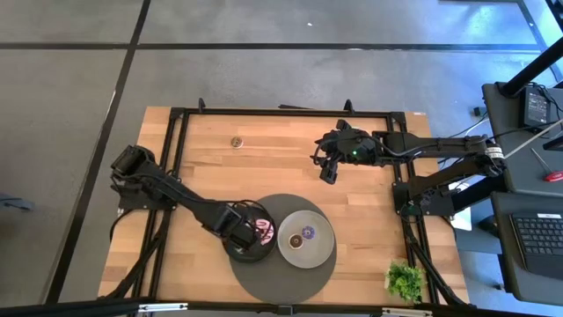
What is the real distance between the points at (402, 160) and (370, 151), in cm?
7.5
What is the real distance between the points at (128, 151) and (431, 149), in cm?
72.1
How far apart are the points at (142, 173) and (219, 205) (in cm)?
19.0
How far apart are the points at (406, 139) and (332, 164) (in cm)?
20.6
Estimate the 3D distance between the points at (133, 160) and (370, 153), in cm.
57.2
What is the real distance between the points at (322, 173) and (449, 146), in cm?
30.8
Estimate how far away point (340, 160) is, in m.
0.766
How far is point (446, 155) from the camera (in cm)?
66.3
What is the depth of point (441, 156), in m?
0.669
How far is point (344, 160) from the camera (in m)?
0.756
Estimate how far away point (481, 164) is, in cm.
66.8
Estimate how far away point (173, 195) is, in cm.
65.7
